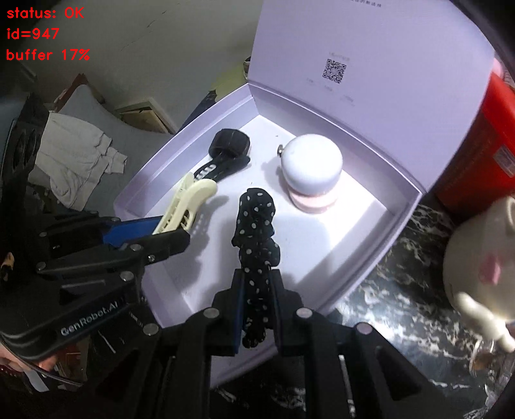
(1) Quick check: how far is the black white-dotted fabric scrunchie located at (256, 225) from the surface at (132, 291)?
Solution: It comes to 0.081 metres.
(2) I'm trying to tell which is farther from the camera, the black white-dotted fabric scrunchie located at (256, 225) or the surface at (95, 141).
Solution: Farther: the surface at (95, 141)
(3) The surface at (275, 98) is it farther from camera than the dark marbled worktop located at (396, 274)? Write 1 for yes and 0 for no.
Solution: 1
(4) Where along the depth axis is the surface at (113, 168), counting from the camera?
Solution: Its depth is about 0.638 metres.
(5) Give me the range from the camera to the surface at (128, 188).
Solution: Maybe 0.197 metres.
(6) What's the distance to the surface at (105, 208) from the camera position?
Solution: Roughly 0.622 metres from the viewpoint.
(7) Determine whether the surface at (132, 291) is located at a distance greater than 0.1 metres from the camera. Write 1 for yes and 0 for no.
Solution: 0
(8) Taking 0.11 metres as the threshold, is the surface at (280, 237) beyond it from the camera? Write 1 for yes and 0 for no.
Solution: 1
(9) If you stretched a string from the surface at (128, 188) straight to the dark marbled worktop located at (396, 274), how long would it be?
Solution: Looks like 0.302 metres.
